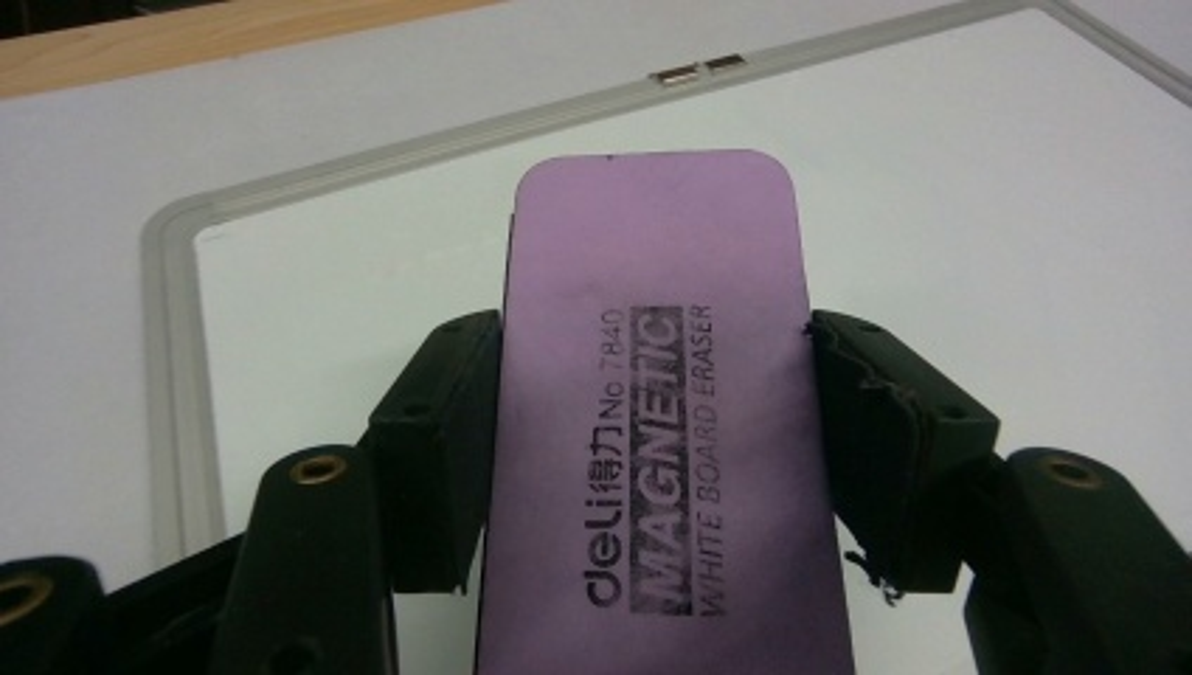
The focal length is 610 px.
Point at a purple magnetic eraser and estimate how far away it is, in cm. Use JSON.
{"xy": [664, 558], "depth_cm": 7.8}
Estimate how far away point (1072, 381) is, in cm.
20.0
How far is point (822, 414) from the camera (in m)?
0.09
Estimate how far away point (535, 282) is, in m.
0.10
